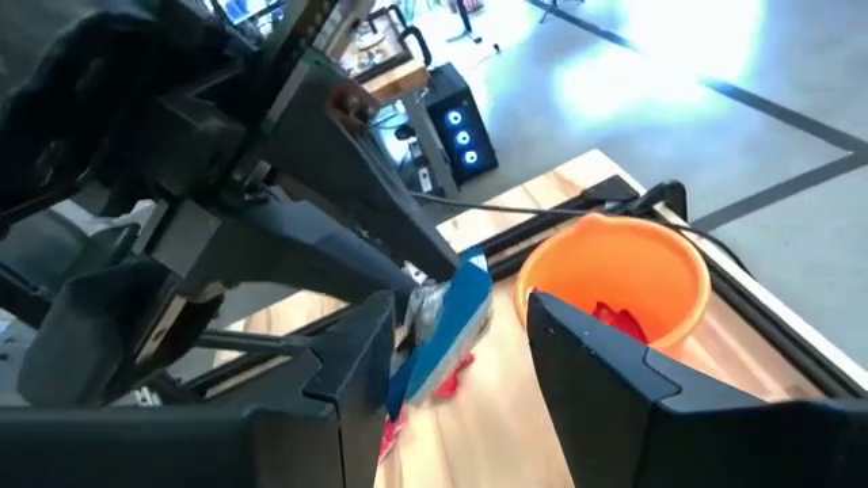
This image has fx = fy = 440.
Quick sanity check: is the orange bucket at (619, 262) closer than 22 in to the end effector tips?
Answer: Yes.
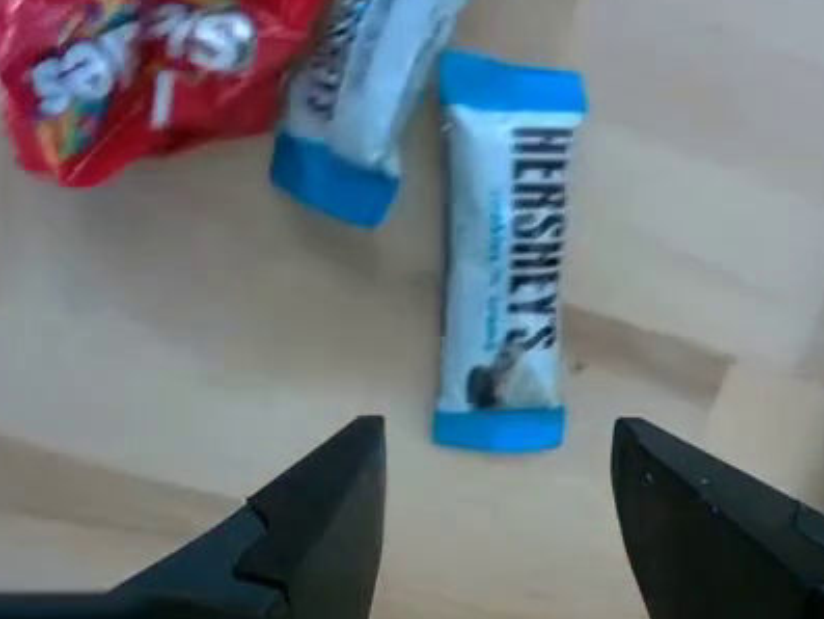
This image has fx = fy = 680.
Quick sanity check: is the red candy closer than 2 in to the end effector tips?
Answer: No.
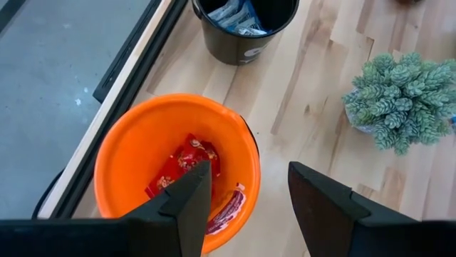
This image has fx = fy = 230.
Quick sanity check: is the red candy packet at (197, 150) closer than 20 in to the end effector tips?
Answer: Yes.
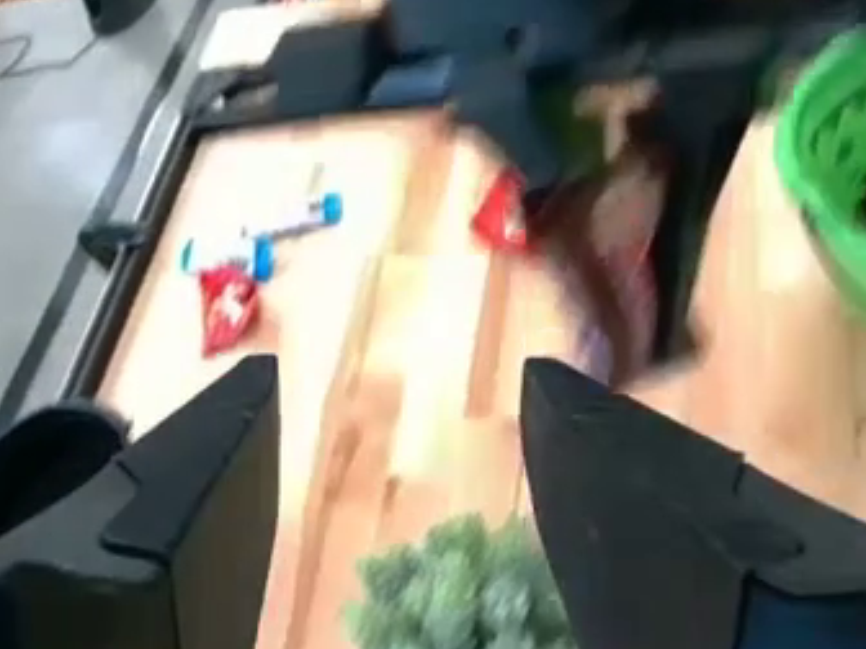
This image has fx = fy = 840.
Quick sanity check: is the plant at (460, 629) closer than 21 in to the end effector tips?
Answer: Yes.
